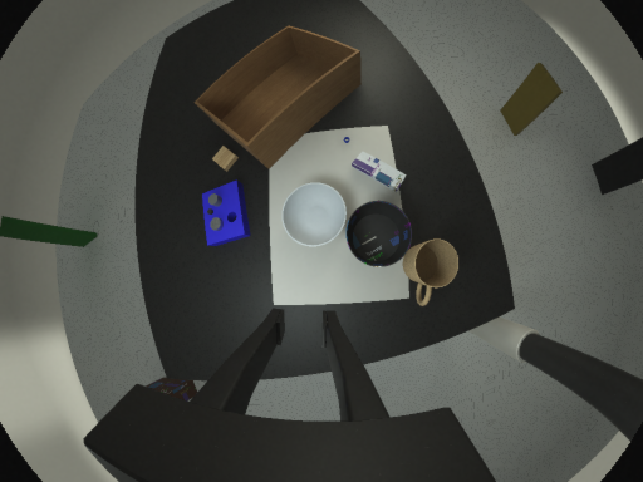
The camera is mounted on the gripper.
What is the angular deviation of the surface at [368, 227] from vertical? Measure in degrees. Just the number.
90
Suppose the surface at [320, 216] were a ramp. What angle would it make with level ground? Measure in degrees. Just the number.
0
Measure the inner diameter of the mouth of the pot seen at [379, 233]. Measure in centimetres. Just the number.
11.9
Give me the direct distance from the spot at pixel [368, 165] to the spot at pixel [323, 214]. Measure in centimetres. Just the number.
14.7
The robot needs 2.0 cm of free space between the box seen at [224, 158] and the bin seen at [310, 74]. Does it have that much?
yes
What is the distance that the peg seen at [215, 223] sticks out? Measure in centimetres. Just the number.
1.3
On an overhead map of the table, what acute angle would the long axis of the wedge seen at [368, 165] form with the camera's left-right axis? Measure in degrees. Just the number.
33
